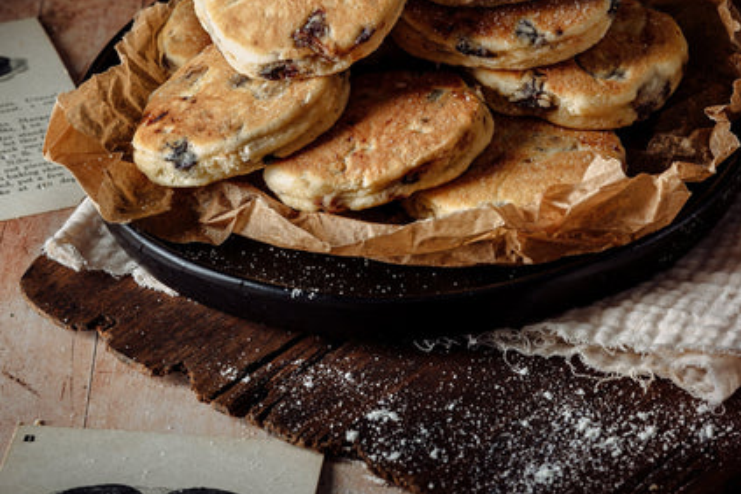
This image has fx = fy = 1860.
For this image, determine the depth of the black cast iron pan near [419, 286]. 56.5 centimeters
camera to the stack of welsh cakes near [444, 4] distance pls 58.8 centimeters
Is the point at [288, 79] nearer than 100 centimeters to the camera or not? yes
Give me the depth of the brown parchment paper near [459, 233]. 55.8 centimeters
